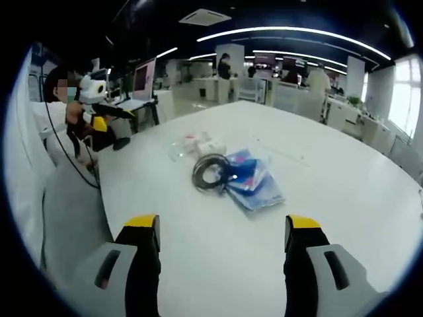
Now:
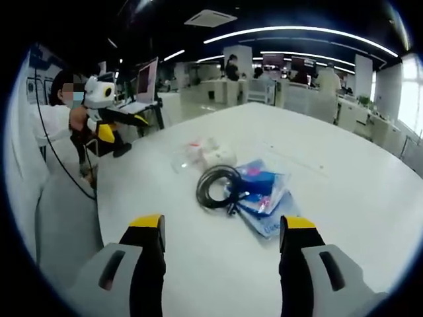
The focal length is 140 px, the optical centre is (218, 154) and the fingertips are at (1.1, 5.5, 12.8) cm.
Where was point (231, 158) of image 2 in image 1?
[222, 148]
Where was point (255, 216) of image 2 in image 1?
[242, 195]
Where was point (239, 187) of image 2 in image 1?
[228, 171]
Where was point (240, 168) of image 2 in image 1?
[229, 156]
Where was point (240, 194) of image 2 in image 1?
[229, 177]
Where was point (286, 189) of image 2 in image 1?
[268, 172]
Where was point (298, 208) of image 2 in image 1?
[279, 189]
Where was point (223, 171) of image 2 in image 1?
[214, 159]
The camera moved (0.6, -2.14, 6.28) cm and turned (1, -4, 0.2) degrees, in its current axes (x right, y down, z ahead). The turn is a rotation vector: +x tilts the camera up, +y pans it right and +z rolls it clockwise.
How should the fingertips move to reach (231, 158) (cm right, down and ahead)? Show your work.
In image 1: (222, 148)
Lens distortion: small
With the camera's turn undone = (222, 148) rotated by (-1, 4, -0.2) degrees = (232, 150)
Disparity in y = 150 - 158 = -8 px, too small to triangulate
Depth ~ 37.8 cm
Right of the camera = (x - centre x) * depth / focal length = (231 - 218) * 37.8 / 140 = 3.5 cm
Down from the camera = (y - centre y) * depth / focal length = (158 - 154) * 37.8 / 140 = 1.1 cm
From the fingertips = (right, down, depth) - fingertips = (3.5, 1.1, 37.8) - (1.1, 5.5, 12.8) = (2.4, -4.4, 25.0) cm
Between the fingers? no
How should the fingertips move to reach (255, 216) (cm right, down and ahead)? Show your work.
In image 1: (242, 195)
Lens distortion: too large to triangulate
Depth ~ 24.5 cm
Right of the camera ~ 7.0 cm
Down from the camera ~ 12.0 cm
From the fingertips = (right, down, depth) - fingertips = (7.0, 12.0, 24.5) - (1.1, 5.5, 12.8) = (5.9, 6.5, 11.7) cm
Between the fingers? no
